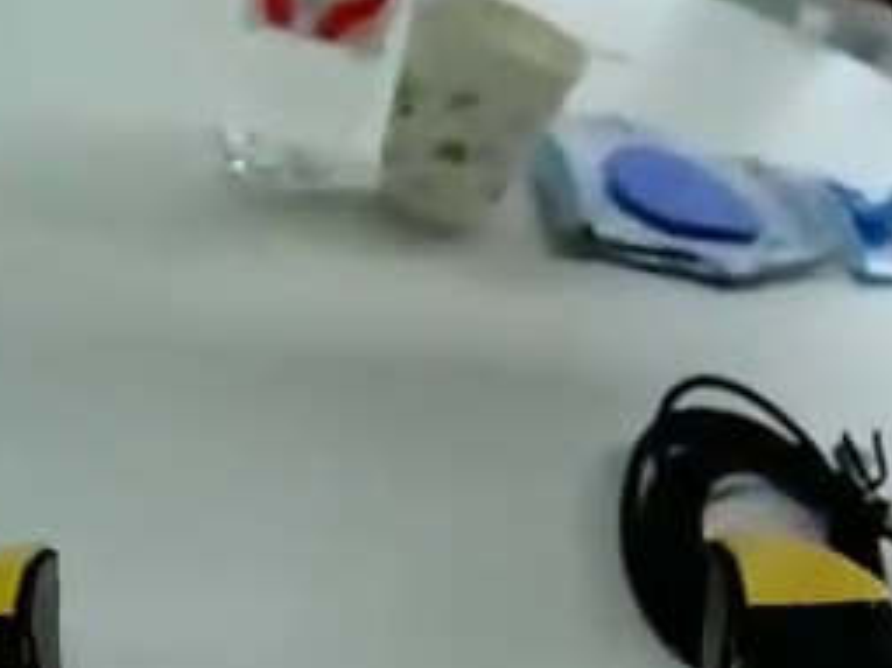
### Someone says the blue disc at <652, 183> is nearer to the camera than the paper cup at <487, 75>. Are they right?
no

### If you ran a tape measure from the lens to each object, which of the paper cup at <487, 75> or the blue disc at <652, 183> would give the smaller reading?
the paper cup

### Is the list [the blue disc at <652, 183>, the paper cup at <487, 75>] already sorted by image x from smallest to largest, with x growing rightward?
no

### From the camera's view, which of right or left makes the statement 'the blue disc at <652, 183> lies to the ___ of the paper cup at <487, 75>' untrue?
left

